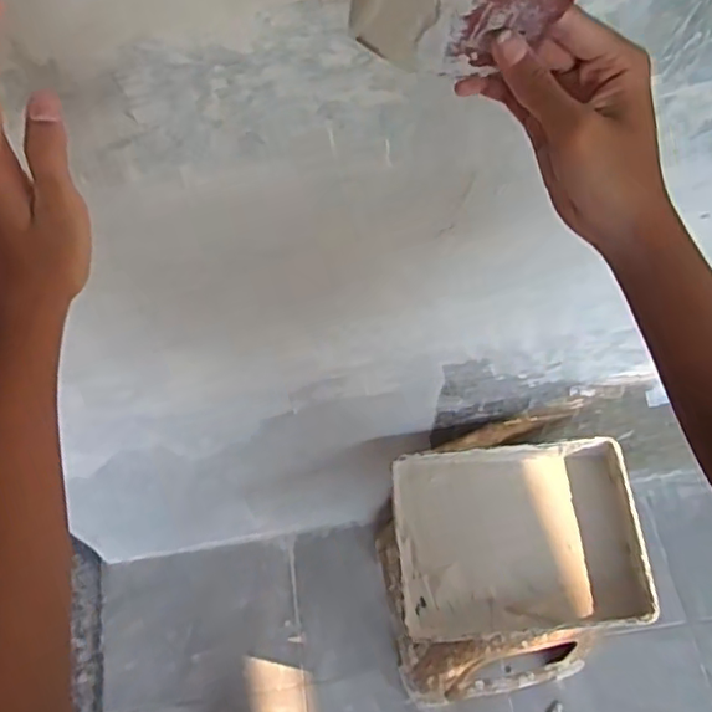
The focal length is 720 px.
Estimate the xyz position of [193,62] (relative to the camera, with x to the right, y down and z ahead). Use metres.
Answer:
(-0.112, -0.202, 0.494)

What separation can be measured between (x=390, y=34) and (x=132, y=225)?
0.341 m

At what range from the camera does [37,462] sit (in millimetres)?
373

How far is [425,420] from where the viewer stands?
1117 millimetres

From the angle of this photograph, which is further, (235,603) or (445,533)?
(235,603)

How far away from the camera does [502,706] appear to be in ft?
4.416

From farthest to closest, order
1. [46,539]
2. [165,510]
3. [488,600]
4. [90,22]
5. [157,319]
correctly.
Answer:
[165,510] > [488,600] > [157,319] > [90,22] > [46,539]

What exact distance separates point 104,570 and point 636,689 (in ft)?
3.650

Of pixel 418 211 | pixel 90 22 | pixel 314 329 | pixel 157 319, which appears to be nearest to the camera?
pixel 90 22

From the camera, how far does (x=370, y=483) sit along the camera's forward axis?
4.998 feet

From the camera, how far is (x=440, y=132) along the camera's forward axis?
576 mm

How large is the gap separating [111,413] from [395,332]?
0.379m

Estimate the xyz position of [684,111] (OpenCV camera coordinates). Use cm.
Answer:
(27.0, -20.1, 58.9)

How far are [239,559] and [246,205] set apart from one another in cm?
102.4

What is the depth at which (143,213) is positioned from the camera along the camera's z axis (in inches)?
24.23

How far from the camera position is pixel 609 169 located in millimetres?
359

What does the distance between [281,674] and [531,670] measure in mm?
477

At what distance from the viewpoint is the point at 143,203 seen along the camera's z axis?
605 mm

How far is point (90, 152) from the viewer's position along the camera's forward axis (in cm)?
55.6

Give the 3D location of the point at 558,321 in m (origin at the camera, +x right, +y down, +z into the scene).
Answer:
(0.252, -0.043, 0.890)

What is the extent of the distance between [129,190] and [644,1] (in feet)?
1.352

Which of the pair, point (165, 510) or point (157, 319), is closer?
point (157, 319)

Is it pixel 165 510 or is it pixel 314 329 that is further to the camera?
pixel 165 510
